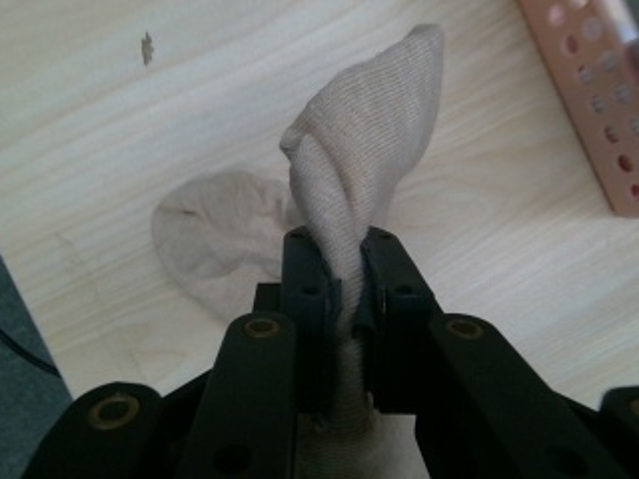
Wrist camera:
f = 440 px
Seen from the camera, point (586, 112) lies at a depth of 8 in.
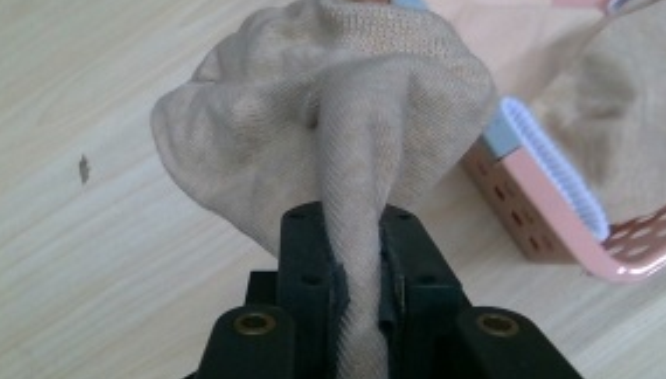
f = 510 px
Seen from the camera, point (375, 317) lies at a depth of 3 in.
